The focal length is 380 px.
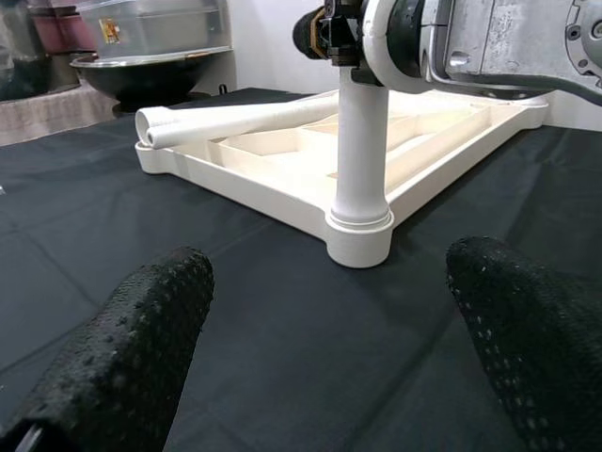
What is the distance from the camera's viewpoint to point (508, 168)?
448 millimetres

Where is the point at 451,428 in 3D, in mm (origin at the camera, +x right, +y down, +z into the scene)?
(69, 96, 179)

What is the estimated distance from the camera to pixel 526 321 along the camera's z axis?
7.0 centimetres

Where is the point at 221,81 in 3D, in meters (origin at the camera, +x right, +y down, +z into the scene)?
(-0.212, -0.361, 0.980)

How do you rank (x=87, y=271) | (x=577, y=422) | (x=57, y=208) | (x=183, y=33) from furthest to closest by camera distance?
(x=183, y=33), (x=57, y=208), (x=87, y=271), (x=577, y=422)

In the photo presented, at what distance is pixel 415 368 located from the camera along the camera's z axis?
21.0cm

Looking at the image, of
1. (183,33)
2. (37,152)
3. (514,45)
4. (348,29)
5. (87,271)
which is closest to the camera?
(514,45)

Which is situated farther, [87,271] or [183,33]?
[183,33]

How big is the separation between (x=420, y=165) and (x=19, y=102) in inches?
39.22

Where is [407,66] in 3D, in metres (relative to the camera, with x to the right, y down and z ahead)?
(0.053, -0.081, 0.199)

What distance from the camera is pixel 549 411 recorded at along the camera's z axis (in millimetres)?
64

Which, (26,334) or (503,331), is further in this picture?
(26,334)

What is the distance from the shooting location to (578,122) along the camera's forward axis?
54.9 cm

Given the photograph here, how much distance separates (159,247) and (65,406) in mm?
292

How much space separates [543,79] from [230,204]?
29.9 cm

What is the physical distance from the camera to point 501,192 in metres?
0.39

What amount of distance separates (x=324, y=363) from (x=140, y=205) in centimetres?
28.1

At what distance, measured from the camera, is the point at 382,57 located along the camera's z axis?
0.20m

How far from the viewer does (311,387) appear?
8.00 inches

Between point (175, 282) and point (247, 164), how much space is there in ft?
1.12

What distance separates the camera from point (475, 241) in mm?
92

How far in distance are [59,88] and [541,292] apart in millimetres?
1204

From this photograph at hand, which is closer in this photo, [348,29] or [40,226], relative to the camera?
[348,29]
